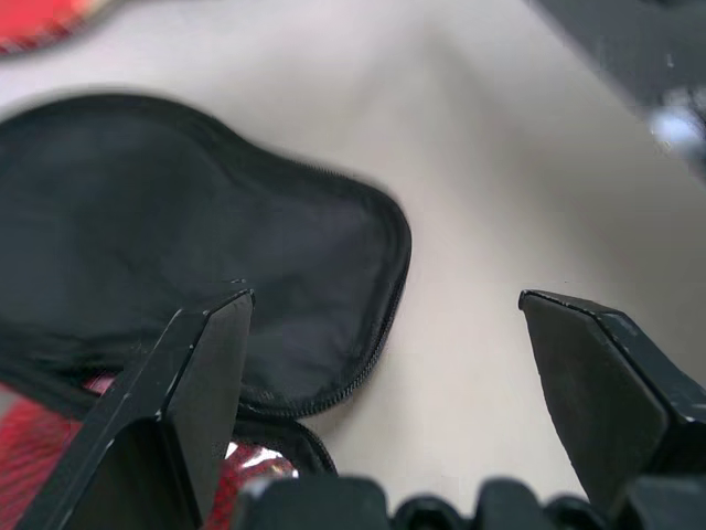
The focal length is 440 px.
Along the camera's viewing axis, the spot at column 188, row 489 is 64 mm out.
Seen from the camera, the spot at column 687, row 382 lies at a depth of 62 mm.
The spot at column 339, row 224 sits 213 mm from the camera.
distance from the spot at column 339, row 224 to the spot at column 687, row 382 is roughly 165 mm
